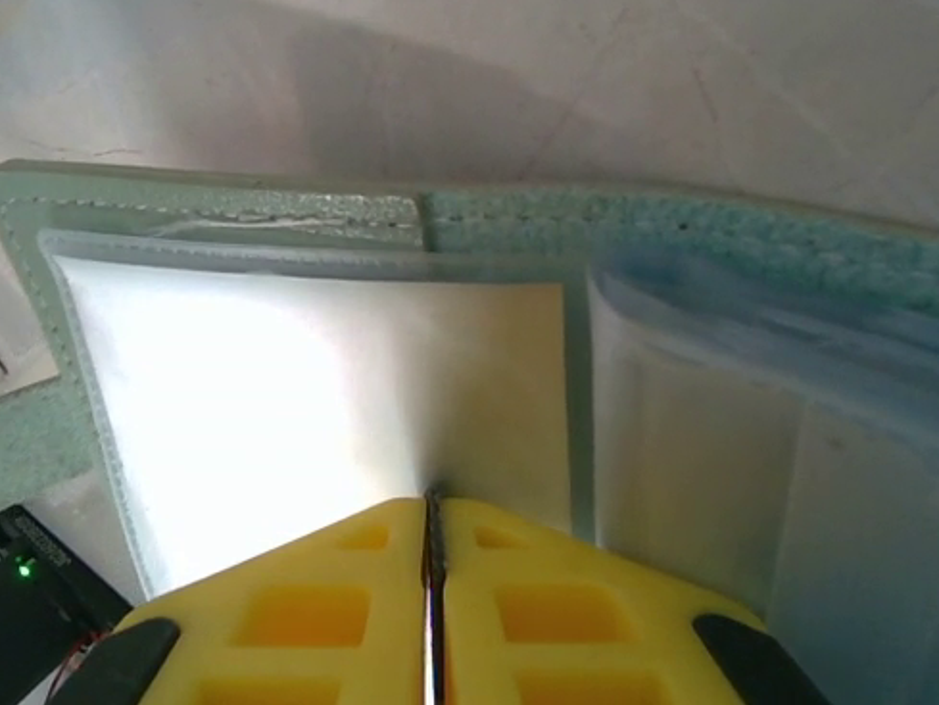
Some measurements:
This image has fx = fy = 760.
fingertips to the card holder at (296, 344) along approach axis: 5 mm
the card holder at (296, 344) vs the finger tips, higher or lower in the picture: higher
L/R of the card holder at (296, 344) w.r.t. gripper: left
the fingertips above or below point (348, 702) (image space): above
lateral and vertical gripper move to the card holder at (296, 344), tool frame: left by 16 mm, up by 25 mm
